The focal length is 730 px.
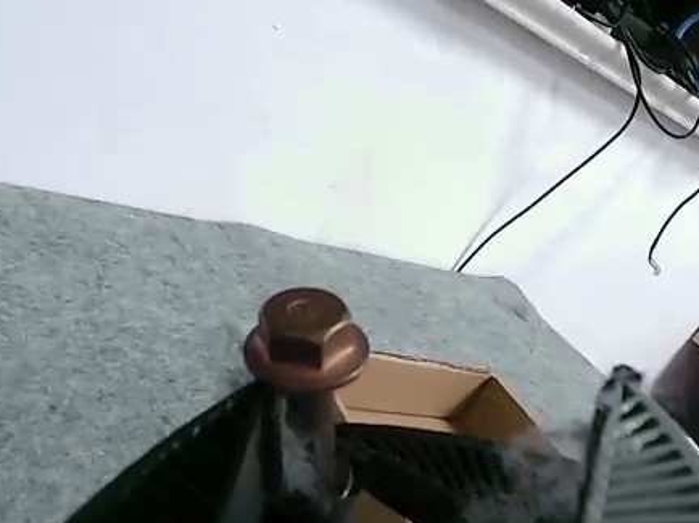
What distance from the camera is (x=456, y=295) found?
0.70 meters

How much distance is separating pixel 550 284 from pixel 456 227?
20.9 centimetres

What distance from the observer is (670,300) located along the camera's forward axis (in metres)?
1.07

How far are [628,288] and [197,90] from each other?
701 mm

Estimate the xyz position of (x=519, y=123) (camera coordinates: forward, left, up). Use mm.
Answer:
(685, -157, 128)

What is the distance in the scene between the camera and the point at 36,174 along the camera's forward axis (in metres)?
0.46

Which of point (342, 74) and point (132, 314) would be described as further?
point (342, 74)

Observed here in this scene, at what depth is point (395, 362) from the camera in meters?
0.42

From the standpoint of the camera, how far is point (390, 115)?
1.949 feet

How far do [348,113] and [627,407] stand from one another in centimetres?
48.0

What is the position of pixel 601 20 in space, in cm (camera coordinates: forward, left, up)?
(65.5, -22.0, 21.1)

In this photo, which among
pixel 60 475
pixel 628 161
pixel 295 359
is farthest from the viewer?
pixel 628 161

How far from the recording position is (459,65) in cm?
60.2

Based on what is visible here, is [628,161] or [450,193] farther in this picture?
[628,161]

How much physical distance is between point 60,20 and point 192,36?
0.08 m

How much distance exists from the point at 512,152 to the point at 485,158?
34 millimetres

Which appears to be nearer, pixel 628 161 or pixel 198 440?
pixel 198 440

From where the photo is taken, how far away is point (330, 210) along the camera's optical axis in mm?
618

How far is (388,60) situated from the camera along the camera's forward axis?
0.56 meters

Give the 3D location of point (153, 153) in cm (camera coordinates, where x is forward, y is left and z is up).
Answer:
(49.6, 13.4, 7.4)

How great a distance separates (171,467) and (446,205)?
23.98 inches

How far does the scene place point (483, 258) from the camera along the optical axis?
2.555ft

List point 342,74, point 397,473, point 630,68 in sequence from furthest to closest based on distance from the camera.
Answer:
point 630,68 > point 342,74 > point 397,473
